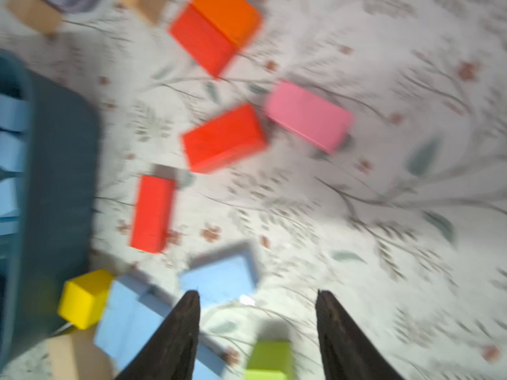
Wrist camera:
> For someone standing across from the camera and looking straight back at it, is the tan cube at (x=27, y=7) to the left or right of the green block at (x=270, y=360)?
right
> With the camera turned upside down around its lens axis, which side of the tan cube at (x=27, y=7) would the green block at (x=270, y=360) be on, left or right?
left
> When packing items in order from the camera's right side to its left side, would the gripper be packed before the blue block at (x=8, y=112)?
yes
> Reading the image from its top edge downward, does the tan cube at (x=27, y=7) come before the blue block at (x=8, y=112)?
yes
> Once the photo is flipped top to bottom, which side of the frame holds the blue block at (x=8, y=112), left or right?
left
